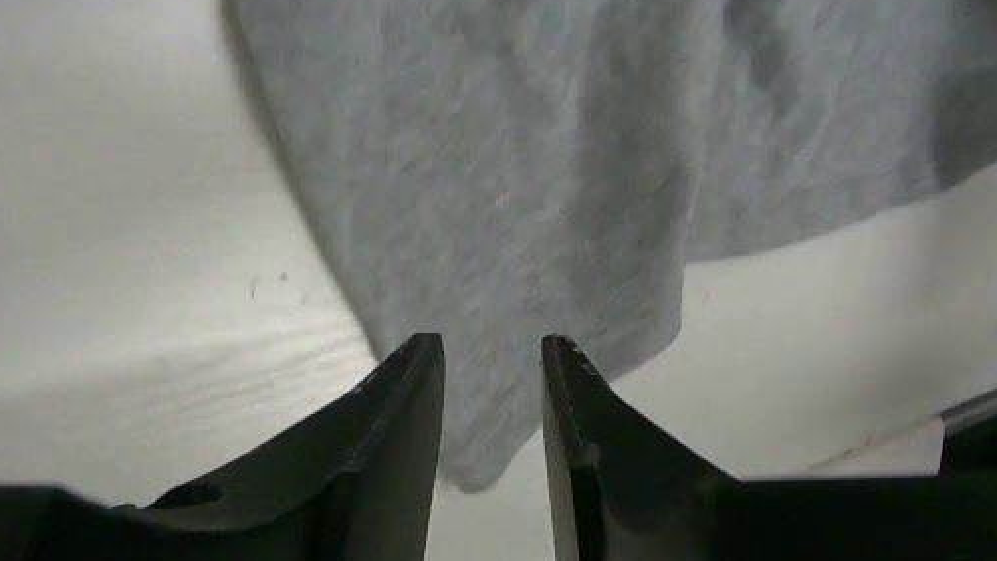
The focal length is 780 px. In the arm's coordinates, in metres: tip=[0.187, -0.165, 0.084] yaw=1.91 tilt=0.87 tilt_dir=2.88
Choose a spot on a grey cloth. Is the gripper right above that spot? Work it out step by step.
Grey cloth: pixel (587, 36)
Where the gripper would land: (338, 281)
Offset right in the image ≈ 0.084 m
Offset up in the image ≈ 0.069 m
Image right, in the arm's axes = (cos(yaw), sin(yaw)) = (cos(1.91), sin(1.91)) = (-0.333, 0.943)
Image up, in the arm's axes = (-sin(yaw), cos(yaw)) = (-0.943, -0.333)
Move = offset right × image right + offset up × image up = 0.084 × (-0.333, 0.943) + 0.069 × (-0.943, -0.333) = (-0.093, 0.056) m
Target = tip + move = (0.187, -0.165) + (-0.093, 0.056) = (0.094, -0.109) m
Length of the move = √((-0.093)² + 0.056²) = 0.109 m
Lined up (within 0.02 m)? 0.109 ≥ 0.02, so no
